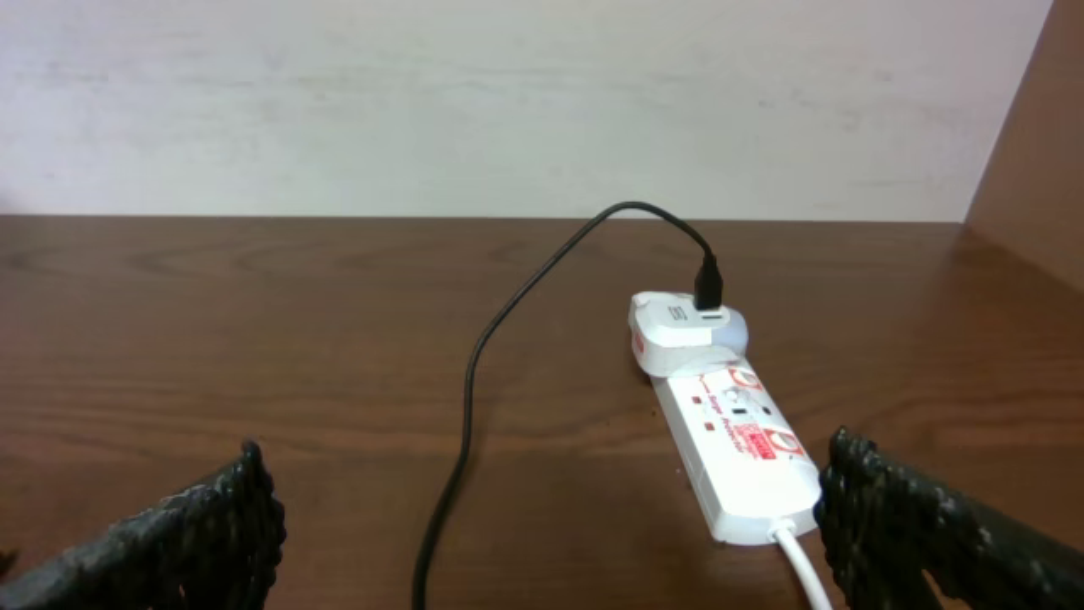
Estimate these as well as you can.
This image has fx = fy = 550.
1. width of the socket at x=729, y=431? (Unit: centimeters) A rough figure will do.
7 centimeters.
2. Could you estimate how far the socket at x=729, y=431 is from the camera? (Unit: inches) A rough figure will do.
12 inches.
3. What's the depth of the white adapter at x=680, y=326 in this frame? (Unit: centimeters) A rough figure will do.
34 centimeters.
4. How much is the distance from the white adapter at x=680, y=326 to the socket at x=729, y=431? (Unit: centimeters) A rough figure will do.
7 centimeters.
